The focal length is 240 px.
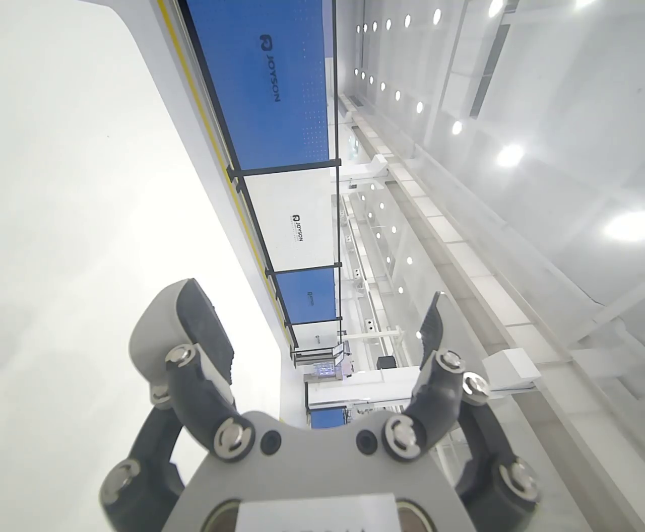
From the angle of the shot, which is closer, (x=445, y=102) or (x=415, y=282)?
(x=445, y=102)

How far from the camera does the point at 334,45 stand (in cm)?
165.6

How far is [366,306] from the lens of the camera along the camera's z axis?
677.1cm

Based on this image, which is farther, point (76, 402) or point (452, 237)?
point (452, 237)

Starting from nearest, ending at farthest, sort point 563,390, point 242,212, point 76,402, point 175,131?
point 76,402 < point 175,131 < point 242,212 < point 563,390

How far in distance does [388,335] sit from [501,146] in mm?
4438

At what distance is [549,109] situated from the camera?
2.720 m

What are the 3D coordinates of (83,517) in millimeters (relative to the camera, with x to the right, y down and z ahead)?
(-194, 194, 171)

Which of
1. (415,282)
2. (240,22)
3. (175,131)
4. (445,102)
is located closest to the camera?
(175,131)

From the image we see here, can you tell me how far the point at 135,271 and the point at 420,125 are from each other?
6.704 meters

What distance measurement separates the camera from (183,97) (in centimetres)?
146.3

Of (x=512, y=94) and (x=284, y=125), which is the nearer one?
(x=284, y=125)

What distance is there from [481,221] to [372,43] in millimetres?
7116

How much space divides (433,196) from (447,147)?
3.214 ft

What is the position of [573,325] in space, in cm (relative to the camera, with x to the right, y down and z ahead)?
(333.9, 57.4, 289.8)

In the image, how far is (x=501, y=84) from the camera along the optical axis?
328.3cm

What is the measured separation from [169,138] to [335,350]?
13.675ft

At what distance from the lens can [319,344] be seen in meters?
4.232

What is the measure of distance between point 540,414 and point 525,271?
2120mm

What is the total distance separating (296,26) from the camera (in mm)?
1541

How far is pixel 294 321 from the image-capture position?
11.806 feet

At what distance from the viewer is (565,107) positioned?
8.344ft

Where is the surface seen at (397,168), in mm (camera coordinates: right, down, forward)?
(2065, -2963, 5915)
